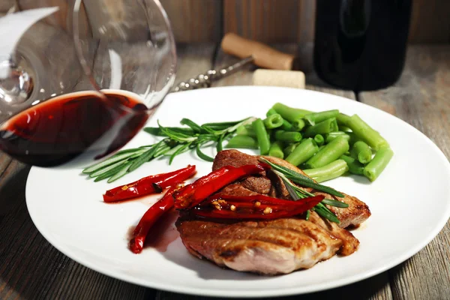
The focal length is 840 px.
Which sits further from the lens, the spot at pixel (280,126) or the grilled steak near (269,234)?
spot at pixel (280,126)
Which sits further from the lens, the sliced red chili near (257,210) or the pile of green beans near (317,142)?
pile of green beans
Which sits further from the lens, the spot at pixel (284,250) or the green bean near (328,153)?
green bean near (328,153)
Which sits further from the lens, the spot at pixel (188,223) or the rosemary sprig near (166,147)?
rosemary sprig near (166,147)
In this picture, how far from the camera is the spot at pixel (393,208)? Measure in cm. Round it. Number only.
55
How far would I have to move to get from the sliced red chili near (257,210) to the pile of green beans near (317,142) in a straight line? Measure in cm. Round it. Number only.
13
